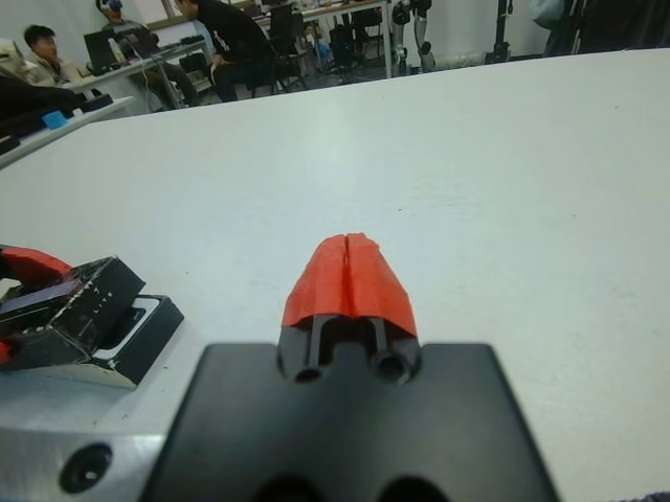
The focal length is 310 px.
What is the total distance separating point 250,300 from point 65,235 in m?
0.281

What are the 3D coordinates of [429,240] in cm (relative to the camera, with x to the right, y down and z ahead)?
(5.9, -2.2, 21.8)

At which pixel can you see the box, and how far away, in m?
(146, 337), 0.174 m

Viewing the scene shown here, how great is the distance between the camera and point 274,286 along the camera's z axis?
210 mm

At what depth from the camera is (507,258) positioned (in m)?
0.190

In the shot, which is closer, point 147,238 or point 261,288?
point 261,288

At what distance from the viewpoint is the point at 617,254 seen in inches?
6.95

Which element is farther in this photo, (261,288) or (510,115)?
(510,115)

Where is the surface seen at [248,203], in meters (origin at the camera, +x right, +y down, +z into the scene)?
(-0.096, -0.067, 0.312)

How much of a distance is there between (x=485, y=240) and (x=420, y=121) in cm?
26.7

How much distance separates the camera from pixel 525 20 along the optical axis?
2279 mm

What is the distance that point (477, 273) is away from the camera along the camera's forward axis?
185 mm

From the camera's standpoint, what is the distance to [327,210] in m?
0.275

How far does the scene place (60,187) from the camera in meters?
0.480

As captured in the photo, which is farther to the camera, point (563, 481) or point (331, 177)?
point (331, 177)

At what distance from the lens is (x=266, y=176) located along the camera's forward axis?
1.180 ft

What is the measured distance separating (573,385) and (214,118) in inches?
28.53

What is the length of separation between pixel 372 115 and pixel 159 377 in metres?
0.439
